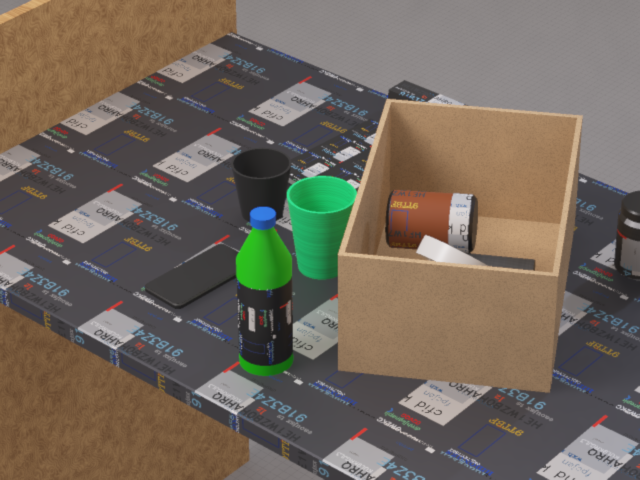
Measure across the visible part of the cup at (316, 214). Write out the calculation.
Real span ≈ 13.1 cm
Edge pixels: (302, 273), (326, 176)
Apparent span = √((326 − 302)² + (273 − 176)²) = 100 px
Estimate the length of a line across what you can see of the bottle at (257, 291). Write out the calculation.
Real span ≈ 6.5 cm
Edge pixels: (237, 292), (291, 290)
Apparent span = √((291 − 237)² + (292 − 290)²) = 54 px
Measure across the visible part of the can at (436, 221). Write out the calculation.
Real span ≈ 11.4 cm
Edge pixels: (386, 218), (477, 224)
Apparent span = √((477 − 386)² + (224 − 218)²) = 91 px
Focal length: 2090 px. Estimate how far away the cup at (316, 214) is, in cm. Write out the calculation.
Depth = focal length × real span ÷ apparent span = 2090 × 13.1 ÷ 100 = 273.8 cm
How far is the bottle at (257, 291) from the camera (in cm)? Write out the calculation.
Depth = focal length × real span ÷ apparent span = 2090 × 6.5 ÷ 54 = 251.6 cm
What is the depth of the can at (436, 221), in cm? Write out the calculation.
Depth = focal length × real span ÷ apparent span = 2090 × 11.4 ÷ 91 = 261.8 cm
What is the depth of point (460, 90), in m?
4.947
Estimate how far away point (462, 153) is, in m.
2.803
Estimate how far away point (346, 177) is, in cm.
292.2
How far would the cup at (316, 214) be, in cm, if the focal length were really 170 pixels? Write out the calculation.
Depth = focal length × real span ÷ apparent span = 170 × 13.1 ÷ 100 = 22.3 cm
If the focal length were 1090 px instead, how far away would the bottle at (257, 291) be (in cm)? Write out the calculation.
Depth = focal length × real span ÷ apparent span = 1090 × 6.5 ÷ 54 = 131.2 cm
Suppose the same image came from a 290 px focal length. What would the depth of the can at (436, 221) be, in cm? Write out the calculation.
Depth = focal length × real span ÷ apparent span = 290 × 11.4 ÷ 91 = 36.3 cm
